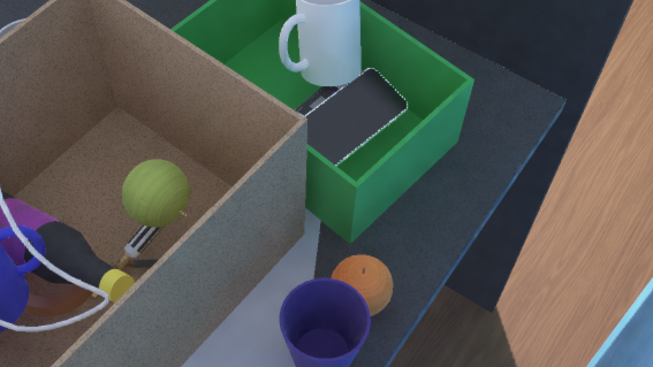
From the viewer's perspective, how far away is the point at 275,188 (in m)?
0.91

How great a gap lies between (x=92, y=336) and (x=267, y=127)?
0.942 ft

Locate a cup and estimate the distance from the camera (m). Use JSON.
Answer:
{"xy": [324, 327], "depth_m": 0.994}

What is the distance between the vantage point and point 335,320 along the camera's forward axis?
38.52 inches

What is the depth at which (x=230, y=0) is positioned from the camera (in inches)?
44.07

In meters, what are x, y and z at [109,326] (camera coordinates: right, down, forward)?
(-0.183, 0.121, 0.772)

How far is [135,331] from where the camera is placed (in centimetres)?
82.2

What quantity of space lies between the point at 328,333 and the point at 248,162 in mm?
207

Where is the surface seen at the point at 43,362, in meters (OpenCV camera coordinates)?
(-0.300, 0.190, 0.963)

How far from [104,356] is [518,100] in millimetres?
638

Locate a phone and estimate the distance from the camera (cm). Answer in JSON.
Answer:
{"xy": [354, 116], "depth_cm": 108.7}

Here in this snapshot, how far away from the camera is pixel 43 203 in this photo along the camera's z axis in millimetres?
1071

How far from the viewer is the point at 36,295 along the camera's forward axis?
1.01 metres

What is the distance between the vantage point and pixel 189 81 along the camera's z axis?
97.4cm

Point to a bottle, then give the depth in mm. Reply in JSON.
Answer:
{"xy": [55, 241], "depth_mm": 915}

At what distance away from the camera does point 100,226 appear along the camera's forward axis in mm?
1056
